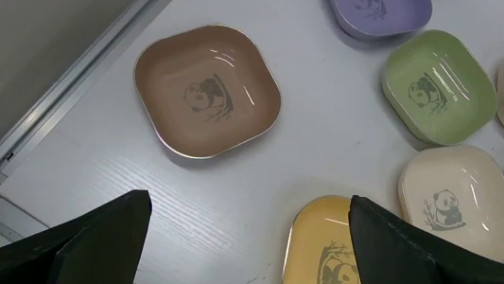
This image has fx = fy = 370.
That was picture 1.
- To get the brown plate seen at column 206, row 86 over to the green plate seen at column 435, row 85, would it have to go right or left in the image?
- right
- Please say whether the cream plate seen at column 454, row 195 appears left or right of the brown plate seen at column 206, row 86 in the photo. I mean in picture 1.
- right
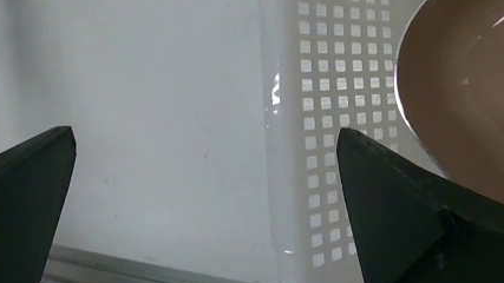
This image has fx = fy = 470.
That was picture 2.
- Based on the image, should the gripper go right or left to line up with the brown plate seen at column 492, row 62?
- right
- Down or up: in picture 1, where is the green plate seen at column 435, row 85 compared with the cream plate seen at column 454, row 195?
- up
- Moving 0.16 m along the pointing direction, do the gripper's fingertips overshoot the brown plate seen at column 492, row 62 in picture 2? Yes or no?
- yes
